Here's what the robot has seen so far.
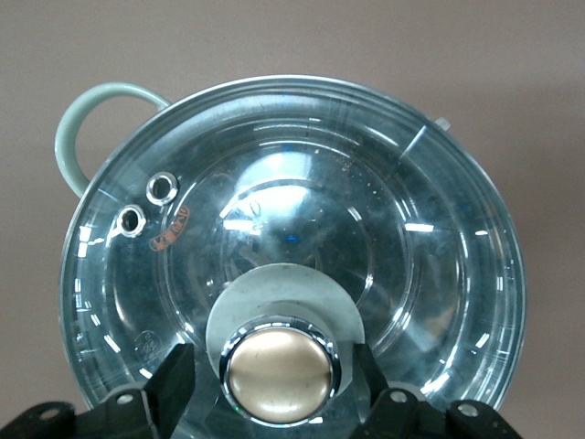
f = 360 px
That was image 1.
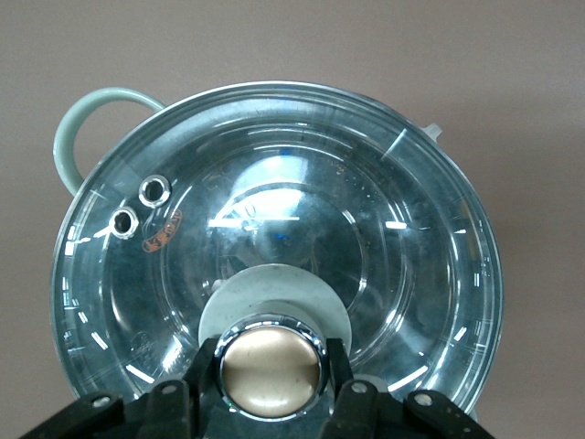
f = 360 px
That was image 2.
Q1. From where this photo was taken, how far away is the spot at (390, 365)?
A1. 8in

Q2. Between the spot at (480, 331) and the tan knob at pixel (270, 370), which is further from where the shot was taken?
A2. the spot at (480, 331)

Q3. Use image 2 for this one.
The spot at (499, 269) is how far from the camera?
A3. 7in

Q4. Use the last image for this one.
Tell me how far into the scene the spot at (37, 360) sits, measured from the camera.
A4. 13in

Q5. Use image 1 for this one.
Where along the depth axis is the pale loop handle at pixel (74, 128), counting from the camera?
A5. 8in

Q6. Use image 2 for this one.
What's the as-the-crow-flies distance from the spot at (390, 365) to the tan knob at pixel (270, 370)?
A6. 4in

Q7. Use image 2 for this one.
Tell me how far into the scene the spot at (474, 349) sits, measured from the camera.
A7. 8in

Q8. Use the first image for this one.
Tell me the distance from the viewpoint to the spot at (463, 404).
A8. 4in

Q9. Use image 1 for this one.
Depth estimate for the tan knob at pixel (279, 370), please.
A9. 5in

